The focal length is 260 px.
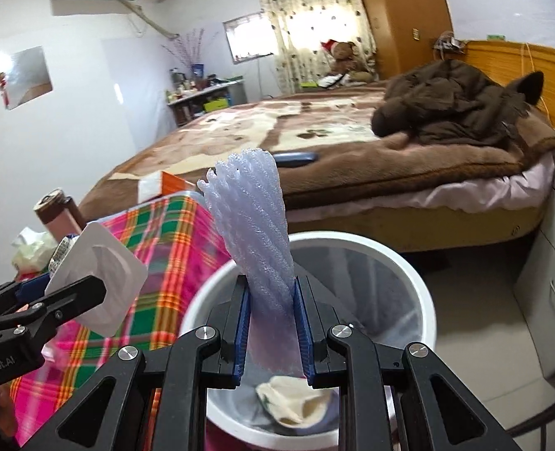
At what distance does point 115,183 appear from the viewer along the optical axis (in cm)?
83.4

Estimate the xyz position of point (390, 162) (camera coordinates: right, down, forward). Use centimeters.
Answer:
(25.6, -14.0, 52.5)

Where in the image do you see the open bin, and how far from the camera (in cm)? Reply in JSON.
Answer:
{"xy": [418, 277], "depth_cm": 21.6}

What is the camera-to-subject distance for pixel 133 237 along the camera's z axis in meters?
0.42

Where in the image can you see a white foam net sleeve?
(254, 231)

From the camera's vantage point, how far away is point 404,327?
0.747ft

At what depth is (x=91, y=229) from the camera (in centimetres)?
12.2

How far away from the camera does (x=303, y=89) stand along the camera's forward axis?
2.19 metres

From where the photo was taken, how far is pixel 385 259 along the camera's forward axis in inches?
10.00

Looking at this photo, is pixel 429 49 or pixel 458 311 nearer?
pixel 458 311

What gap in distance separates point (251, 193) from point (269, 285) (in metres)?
0.04

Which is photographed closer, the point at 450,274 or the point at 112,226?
the point at 112,226

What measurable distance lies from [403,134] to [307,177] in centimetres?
34.9

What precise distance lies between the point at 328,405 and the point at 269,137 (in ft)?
2.97

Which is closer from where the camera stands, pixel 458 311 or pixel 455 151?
pixel 455 151

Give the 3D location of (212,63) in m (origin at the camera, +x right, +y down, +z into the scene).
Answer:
(-0.697, -1.770, 2.329)

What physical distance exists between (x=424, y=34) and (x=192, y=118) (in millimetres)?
2291

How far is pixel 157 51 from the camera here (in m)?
2.01

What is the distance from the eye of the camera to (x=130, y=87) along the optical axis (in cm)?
172.4
